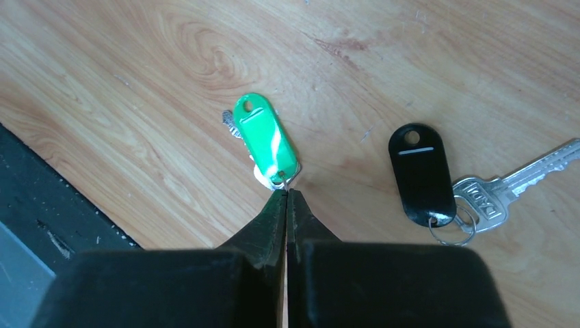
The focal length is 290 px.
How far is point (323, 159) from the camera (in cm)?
14.7
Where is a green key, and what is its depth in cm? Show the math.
Position in the image: (269, 145)
Endpoints: (243, 95), (287, 182)
Size in the image = sqrt((287 - 243)^2 + (182 - 95)^2) = 97 px
Actual size: about 5.0 cm
Distance = focal length * actual size / size in the image = 290 * 5.0 / 97 = 14.9 cm
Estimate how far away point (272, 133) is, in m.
0.149
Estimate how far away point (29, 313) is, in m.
0.362
